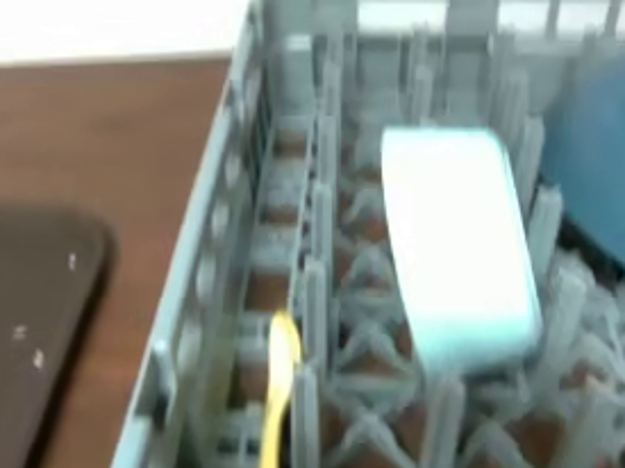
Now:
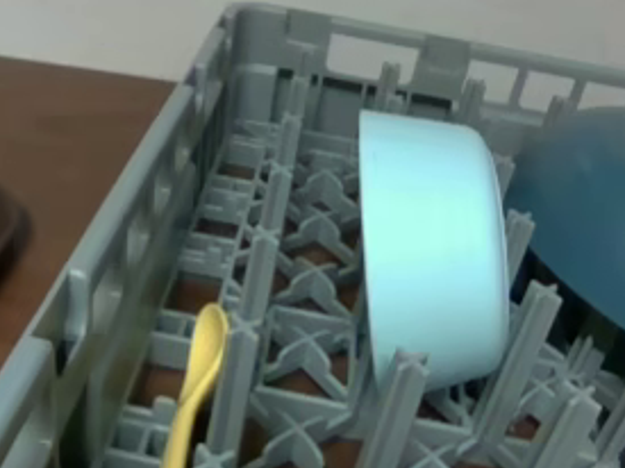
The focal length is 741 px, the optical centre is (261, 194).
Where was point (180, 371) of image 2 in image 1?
[265, 375]
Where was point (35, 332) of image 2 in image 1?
[136, 410]
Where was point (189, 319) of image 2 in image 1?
[265, 319]
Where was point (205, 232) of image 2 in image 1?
[269, 223]
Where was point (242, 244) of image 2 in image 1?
[301, 240]
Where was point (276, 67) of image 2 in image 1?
[310, 35]
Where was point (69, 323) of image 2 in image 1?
[162, 384]
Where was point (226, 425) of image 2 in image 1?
[305, 437]
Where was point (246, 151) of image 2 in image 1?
[296, 124]
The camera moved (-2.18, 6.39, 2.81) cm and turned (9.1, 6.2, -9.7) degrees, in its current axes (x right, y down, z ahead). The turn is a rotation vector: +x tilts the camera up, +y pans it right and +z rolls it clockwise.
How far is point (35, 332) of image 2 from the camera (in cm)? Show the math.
Match in image 1: (136, 410)
Lens distortion: small
Without the rotation = (136, 410) rotated by (-9.1, -6.2, 9.7) degrees = (-7, 519)
Shift in y = 519 - 332 = 187 px
Pixels from centre = 519 - 194 = 325 px
Depth = (focal length * move down - pixels from centre * move ahead) / shift = (741 * 6.39 - 325 * 2.81) / 187 = (4734.99 - 913.25) / 187 = 3821.74 / 187 = 20.4 cm
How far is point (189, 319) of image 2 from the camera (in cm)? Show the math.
Match in image 1: (265, 319)
Lens distortion: small
Without the rotation = (265, 319) rotated by (-9.1, -6.2, 9.7) degrees = (151, 437)
Shift in y = 437 - 319 = 118 px
Pixels from centre = 437 - 194 = 243 px
Depth = (focal length * move down - pixels from centre * move ahead) / shift = (741 * 6.39 - 243 * 2.81) / 118 = (4734.99 - 682.83) / 118 = 4052.16 / 118 = 34.3 cm
